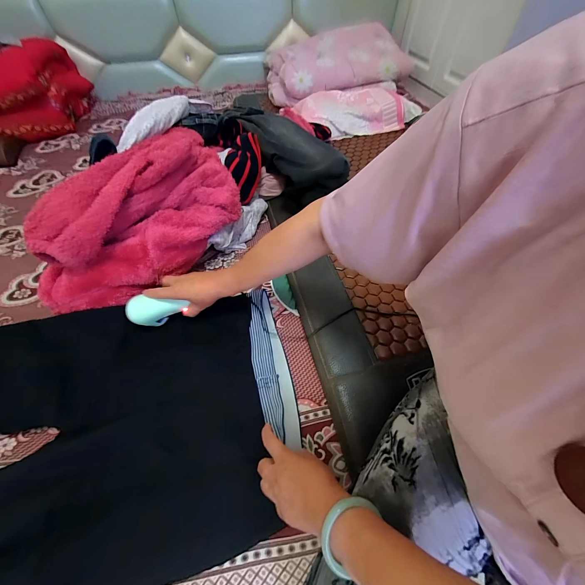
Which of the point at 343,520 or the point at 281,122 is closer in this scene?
the point at 343,520

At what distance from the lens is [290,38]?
1.43 m

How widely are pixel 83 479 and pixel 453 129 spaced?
59.4 cm

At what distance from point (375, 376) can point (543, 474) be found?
31.4 cm

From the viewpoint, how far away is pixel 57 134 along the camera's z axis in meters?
1.14

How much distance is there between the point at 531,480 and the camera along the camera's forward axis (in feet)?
0.55

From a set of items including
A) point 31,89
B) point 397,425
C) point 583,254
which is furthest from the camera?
point 31,89

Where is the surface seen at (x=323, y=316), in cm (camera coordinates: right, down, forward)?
(6.6, 5.0, 54.3)

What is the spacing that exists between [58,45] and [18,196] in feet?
2.90

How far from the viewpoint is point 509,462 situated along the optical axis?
176 millimetres

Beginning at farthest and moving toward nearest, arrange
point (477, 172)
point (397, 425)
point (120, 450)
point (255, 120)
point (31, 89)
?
1. point (31, 89)
2. point (255, 120)
3. point (120, 450)
4. point (397, 425)
5. point (477, 172)

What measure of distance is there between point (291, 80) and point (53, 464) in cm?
145.5

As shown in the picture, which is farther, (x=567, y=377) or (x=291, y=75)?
(x=291, y=75)

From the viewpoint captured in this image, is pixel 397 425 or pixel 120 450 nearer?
pixel 397 425

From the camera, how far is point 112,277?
517 millimetres

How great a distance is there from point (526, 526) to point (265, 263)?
0.39m

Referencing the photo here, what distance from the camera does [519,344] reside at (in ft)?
0.54

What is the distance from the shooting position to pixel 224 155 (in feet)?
2.31

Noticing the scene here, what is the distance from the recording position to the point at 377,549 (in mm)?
232

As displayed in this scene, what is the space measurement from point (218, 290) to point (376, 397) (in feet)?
1.13

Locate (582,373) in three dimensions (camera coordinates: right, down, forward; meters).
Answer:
(0.160, 0.045, 0.140)

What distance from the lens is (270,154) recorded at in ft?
2.39

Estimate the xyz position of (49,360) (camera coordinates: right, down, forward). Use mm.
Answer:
(-463, 129, 482)
